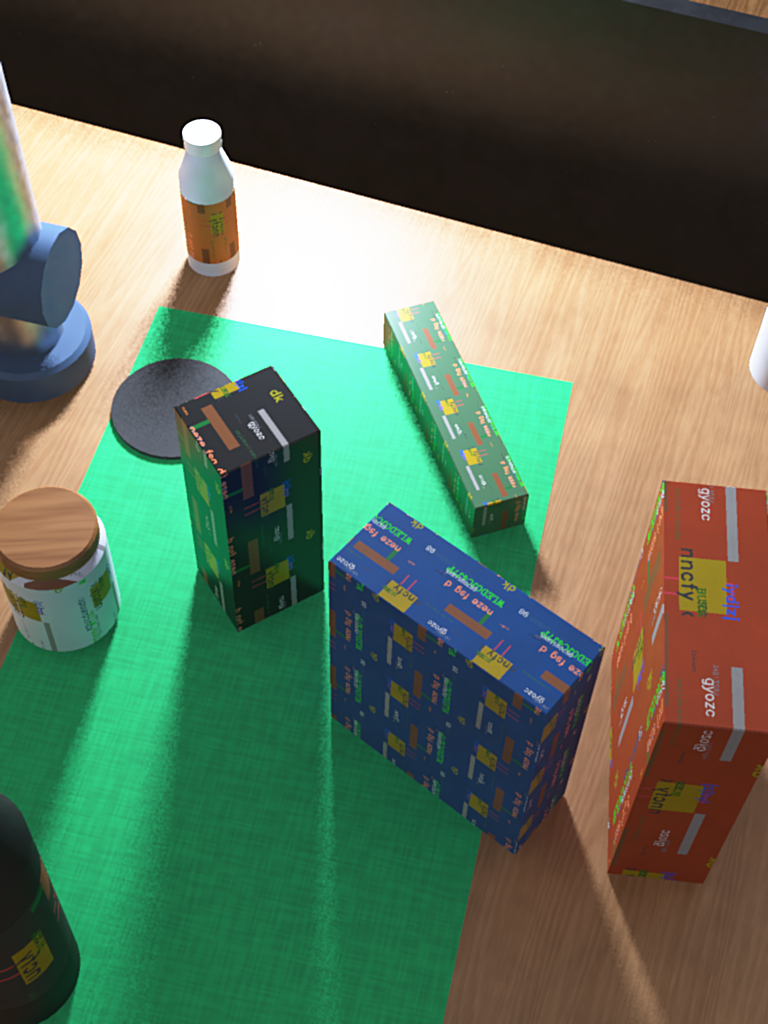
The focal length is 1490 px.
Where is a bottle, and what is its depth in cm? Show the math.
Position in the image: (208, 201)
Endpoints: (181, 201), (235, 195)
Span in pixels = √((235 − 181)² + (201 − 195)²) = 54 px
True span ≈ 4.5 cm
Distance from the camera = focal length × true span / span in pixels = 1490 × 4.5 / 54 = 124.2 cm
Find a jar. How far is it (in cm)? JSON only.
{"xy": [57, 569], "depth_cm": 98.6}
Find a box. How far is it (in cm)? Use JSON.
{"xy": [689, 683], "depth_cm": 82.1}
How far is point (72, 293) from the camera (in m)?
1.168
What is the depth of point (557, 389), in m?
1.223
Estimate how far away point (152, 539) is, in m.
1.128
